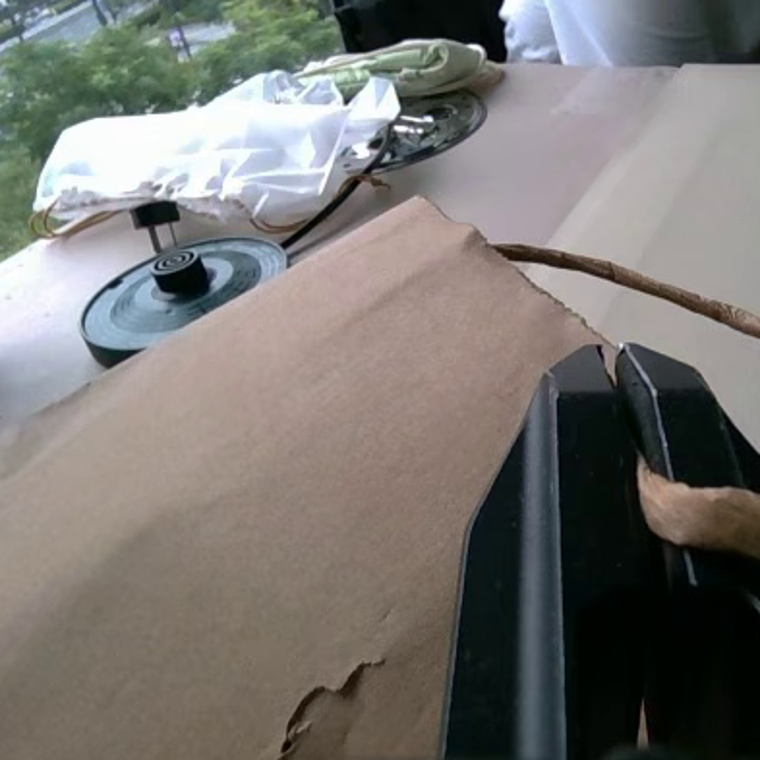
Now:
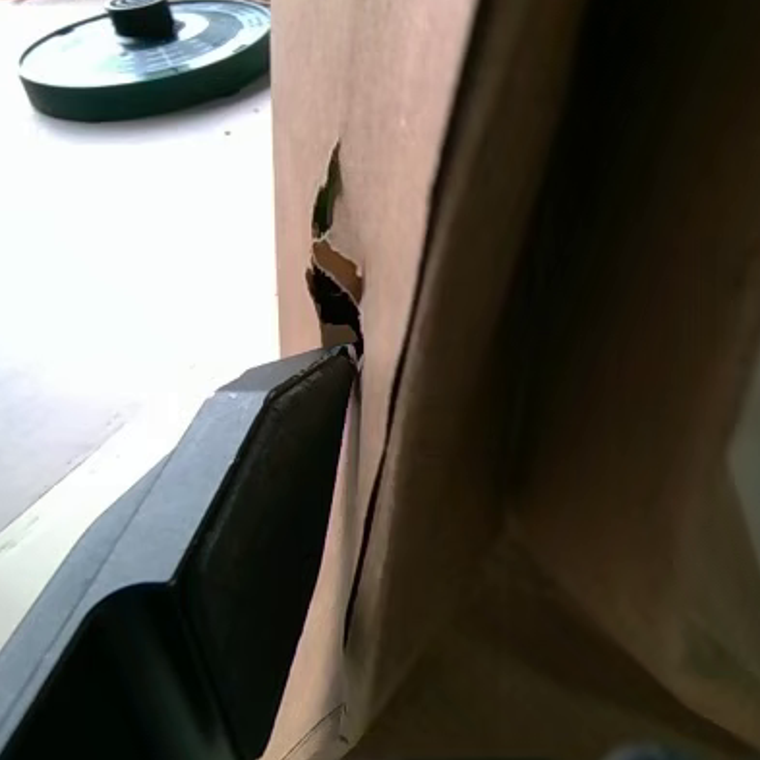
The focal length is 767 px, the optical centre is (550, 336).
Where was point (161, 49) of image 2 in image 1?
[198, 301]
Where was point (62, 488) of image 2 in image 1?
hidden
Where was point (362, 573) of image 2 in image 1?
out of view
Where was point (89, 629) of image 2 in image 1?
on the gripper
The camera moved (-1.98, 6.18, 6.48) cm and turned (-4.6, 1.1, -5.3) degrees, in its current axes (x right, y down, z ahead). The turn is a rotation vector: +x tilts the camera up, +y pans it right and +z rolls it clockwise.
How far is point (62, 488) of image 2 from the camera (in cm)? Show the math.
Match in image 1: hidden, so can't triangulate
Depth by eye ≈ 16.3 cm
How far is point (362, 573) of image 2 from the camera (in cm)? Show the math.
Match in image 1: out of view, so can't triangulate
Depth by eye ≈ 8.3 cm
